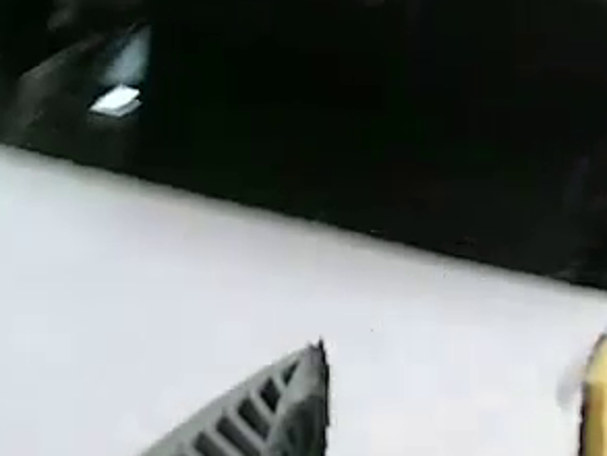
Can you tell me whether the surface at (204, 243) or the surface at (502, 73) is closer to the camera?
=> The surface at (204, 243).
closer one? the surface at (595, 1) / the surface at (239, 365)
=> The surface at (239, 365).
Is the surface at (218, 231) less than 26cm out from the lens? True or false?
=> False.
